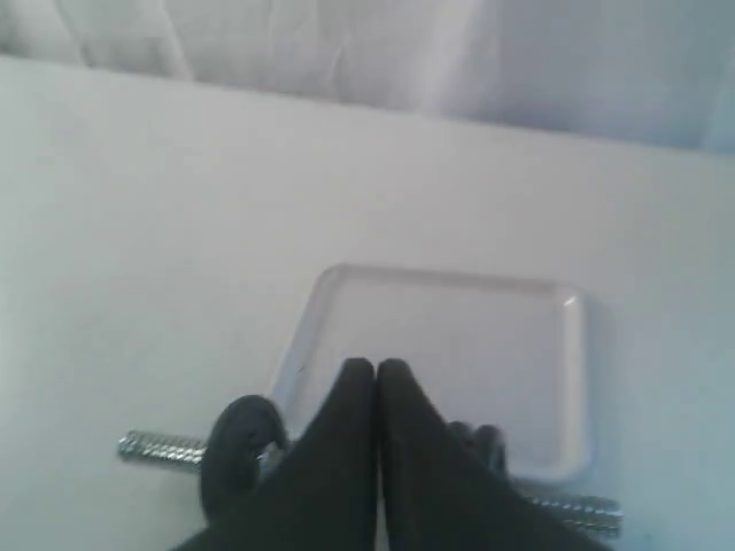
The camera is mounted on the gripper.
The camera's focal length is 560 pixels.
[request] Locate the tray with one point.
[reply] column 459, row 333
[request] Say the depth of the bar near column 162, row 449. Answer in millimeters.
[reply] 471 mm
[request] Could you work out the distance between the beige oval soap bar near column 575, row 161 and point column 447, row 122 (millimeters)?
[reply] I can't spot any beige oval soap bar.
